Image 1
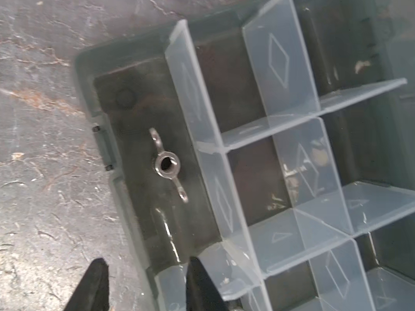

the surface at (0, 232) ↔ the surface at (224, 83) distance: 19.5 cm
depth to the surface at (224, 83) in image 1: 20.7 cm
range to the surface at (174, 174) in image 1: 18.4 cm
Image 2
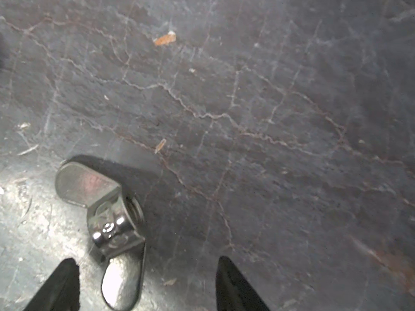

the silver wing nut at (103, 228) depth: 9.4 cm
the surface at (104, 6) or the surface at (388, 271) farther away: The surface at (388, 271)
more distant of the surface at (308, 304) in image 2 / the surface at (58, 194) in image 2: The surface at (308, 304) in image 2
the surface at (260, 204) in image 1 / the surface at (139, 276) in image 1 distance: 10.9 cm
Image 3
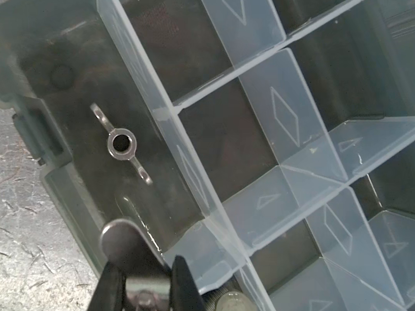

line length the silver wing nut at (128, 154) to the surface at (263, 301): 9.7 cm
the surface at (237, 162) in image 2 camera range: 11.0 cm
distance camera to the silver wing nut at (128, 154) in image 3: 14.5 cm
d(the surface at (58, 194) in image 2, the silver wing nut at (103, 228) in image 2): 2.5 cm
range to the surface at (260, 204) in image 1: 22.6 cm
